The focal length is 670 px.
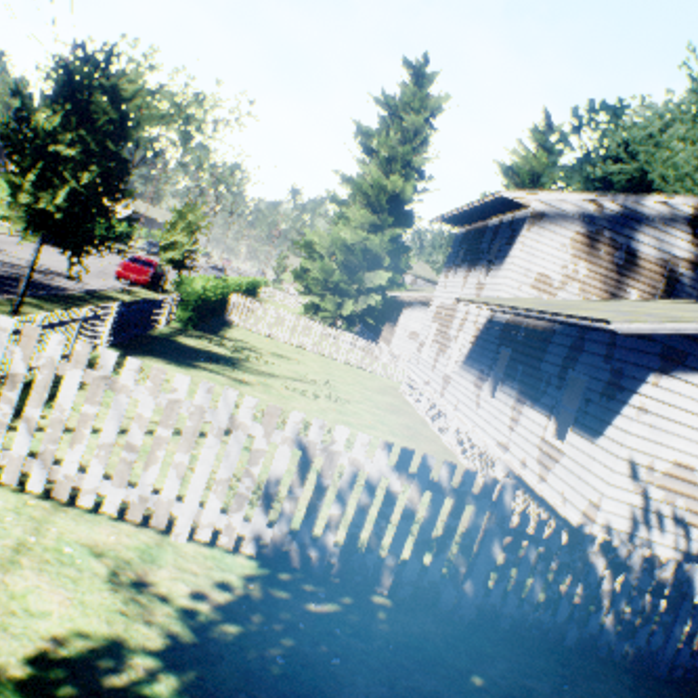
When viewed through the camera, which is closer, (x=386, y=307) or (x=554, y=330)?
(x=554, y=330)

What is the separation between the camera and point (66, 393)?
8.09m

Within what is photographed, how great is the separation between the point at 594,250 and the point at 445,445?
7.88 meters

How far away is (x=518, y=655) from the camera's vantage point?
8354mm

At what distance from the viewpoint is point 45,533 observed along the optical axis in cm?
752

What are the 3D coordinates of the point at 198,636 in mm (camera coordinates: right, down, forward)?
(-1397, 2706, 6539)

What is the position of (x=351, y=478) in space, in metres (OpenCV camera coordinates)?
(0.06, 1.61, 8.43)

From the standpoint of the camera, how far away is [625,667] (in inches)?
356

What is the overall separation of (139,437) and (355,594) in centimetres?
330

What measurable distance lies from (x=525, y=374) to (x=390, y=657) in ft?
34.4

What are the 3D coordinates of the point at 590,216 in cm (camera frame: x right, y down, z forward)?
(776, -424, 2080)

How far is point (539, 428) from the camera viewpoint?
1471 centimetres

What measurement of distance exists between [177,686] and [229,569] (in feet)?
7.81

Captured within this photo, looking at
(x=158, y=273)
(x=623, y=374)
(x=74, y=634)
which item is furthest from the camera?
(x=158, y=273)

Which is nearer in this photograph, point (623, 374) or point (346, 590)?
point (346, 590)

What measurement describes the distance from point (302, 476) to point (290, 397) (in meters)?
12.1

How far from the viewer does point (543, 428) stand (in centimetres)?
1449

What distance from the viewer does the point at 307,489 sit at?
12.1m

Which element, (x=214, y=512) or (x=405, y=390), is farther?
(x=405, y=390)

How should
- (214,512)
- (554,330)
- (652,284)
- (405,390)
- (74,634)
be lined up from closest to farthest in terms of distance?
1. (74,634)
2. (214,512)
3. (554,330)
4. (652,284)
5. (405,390)

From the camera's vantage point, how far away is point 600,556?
880 cm

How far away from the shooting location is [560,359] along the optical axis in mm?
14816

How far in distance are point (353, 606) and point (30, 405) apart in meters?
4.46
